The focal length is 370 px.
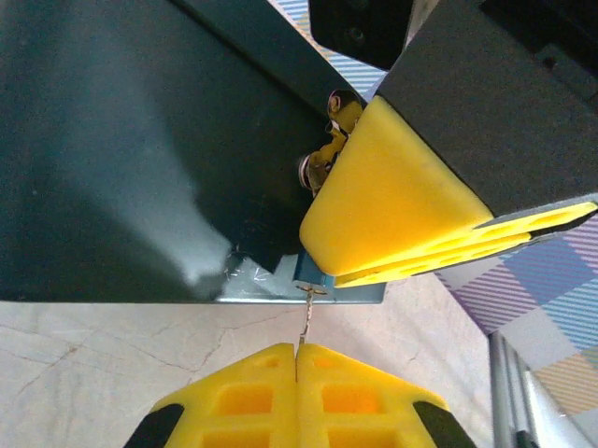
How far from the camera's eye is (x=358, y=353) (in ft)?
0.957

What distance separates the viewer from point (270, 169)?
0.320ft

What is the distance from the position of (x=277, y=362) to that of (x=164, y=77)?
0.064 metres

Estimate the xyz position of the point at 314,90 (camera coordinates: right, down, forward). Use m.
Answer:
(0.006, -0.038, 0.102)

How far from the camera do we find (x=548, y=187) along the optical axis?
0.066m

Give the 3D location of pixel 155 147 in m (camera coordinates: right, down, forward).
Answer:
(-0.028, -0.016, 0.074)

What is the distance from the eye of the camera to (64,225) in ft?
0.210

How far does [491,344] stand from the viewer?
540 millimetres

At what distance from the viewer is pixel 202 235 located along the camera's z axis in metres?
0.085

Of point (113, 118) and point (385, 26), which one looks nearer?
point (113, 118)

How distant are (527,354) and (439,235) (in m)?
0.656

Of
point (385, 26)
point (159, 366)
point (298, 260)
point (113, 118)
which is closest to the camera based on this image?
point (113, 118)

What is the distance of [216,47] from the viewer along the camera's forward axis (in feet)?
0.258

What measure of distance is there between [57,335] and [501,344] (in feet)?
1.973

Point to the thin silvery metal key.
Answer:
(308, 315)

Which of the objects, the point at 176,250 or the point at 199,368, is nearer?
the point at 176,250

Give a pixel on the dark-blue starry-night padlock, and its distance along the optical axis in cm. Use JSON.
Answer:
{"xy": [310, 272], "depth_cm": 9.2}

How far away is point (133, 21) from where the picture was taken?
0.215 ft

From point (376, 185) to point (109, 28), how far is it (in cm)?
5.7
